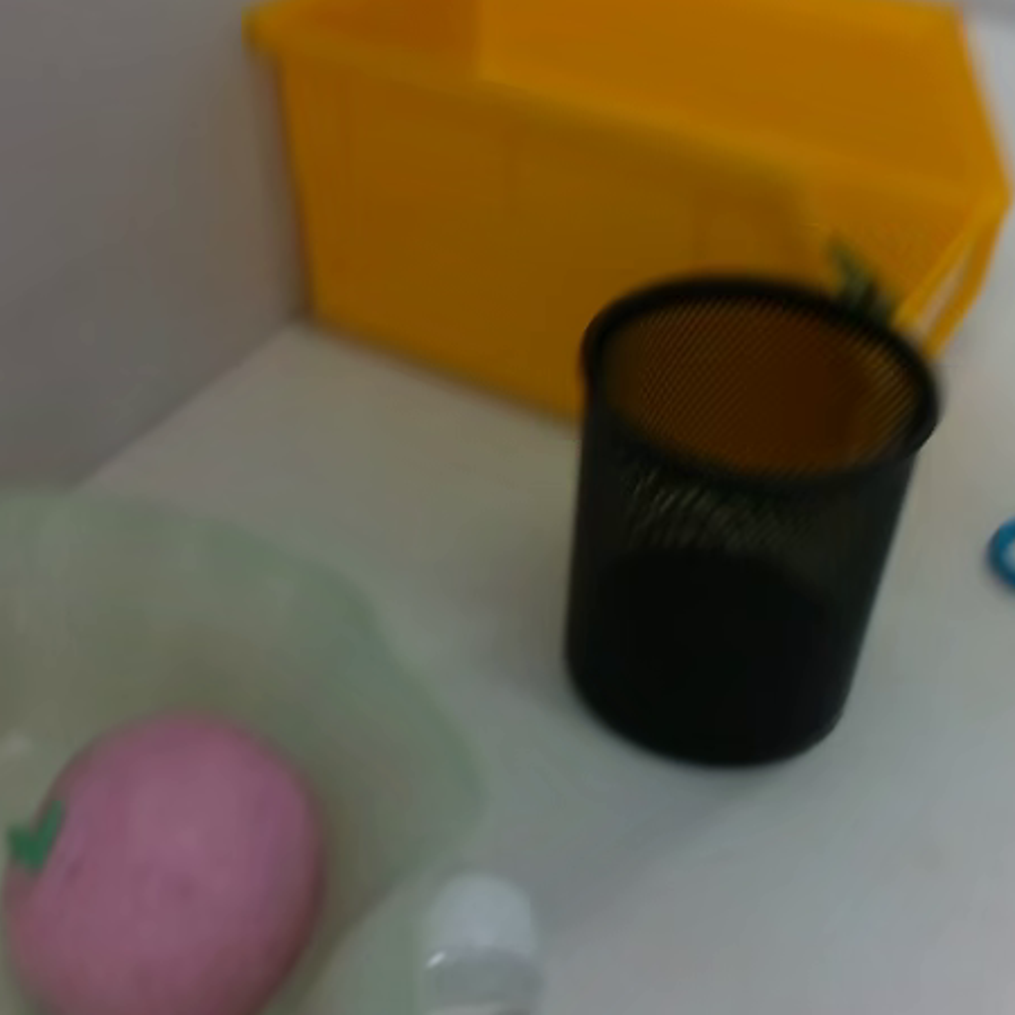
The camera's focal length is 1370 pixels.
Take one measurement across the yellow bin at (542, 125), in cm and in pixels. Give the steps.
Actual span ≈ 23.0 cm
Opposite edges: (301, 206), (977, 90)
Span in pixels = √((977 − 301)² + (206 − 90)²) = 686 px
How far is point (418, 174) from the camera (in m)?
0.436
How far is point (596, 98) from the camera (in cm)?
52.8
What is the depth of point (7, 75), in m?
0.356
